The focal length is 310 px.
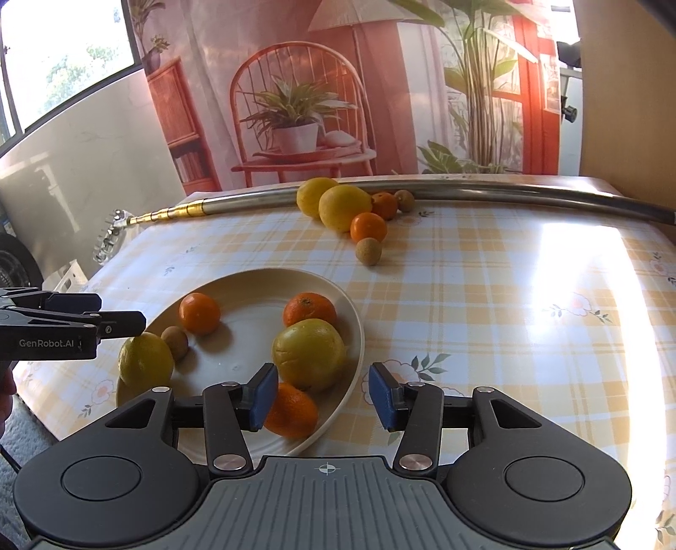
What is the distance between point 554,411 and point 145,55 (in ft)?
4.317

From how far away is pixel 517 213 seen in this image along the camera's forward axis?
1.101 ft

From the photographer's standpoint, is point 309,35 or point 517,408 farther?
point 309,35

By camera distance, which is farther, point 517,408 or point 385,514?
point 517,408

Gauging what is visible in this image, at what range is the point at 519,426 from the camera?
0.068 m

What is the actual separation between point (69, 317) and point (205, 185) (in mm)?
1003

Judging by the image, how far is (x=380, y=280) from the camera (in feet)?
0.950

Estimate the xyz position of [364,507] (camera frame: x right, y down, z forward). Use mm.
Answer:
(7, 37, 46)

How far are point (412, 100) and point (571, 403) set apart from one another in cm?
74.5

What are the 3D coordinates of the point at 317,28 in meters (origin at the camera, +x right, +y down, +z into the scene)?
(-0.016, -0.668, 0.579)

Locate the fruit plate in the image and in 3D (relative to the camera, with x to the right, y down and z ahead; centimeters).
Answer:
[352,314], at (2.0, 1.3, 22.2)

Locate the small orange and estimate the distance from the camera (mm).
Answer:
(292, 409), 145 mm

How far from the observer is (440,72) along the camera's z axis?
0.571 metres

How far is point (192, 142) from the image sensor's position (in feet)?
3.017

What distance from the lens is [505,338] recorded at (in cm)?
20.6

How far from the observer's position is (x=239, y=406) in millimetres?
91

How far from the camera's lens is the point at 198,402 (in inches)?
3.52

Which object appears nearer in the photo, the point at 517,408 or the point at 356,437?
the point at 517,408

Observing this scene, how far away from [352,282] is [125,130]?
132.8 centimetres
